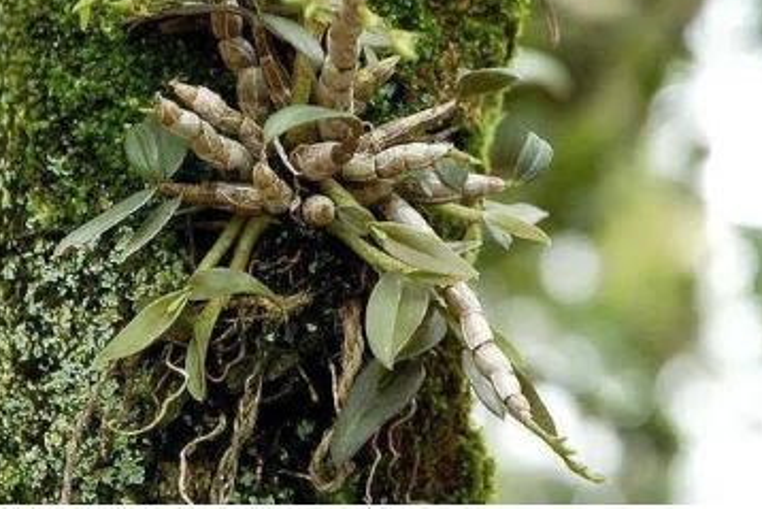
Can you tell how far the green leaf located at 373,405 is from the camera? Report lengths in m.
Estimated at 0.494 metres.

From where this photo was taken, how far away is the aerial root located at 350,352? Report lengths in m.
About 0.499 metres.

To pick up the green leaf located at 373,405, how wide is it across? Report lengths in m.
roughly 0.012 metres

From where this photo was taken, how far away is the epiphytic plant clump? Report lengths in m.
That's 0.497 metres.

